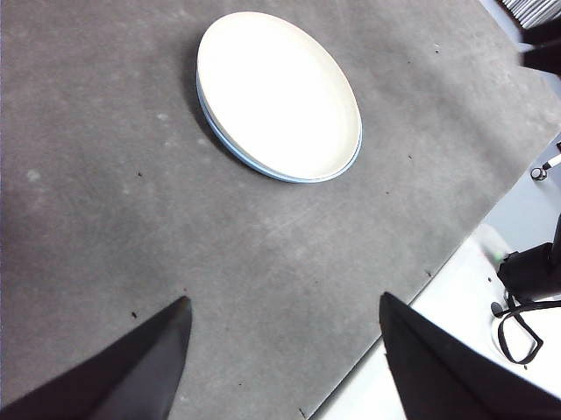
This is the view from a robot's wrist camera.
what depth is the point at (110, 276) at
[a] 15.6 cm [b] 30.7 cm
b
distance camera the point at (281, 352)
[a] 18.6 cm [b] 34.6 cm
b
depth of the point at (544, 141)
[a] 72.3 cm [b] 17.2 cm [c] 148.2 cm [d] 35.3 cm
a
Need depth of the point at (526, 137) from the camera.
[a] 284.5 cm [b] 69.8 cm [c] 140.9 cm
b
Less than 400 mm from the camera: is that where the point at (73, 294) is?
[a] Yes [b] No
a
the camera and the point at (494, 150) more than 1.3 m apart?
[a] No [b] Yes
a
